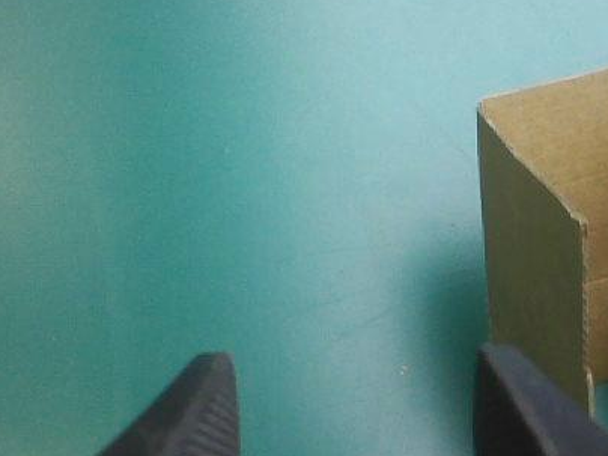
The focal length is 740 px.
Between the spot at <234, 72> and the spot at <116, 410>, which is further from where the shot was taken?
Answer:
spot at <234, 72>
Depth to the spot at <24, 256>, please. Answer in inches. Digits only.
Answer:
17.1
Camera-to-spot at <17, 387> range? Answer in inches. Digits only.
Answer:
16.2
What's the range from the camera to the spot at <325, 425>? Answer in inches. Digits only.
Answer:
15.7
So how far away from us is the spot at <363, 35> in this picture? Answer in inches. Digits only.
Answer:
18.8
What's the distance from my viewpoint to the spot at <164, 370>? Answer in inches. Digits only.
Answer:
16.2
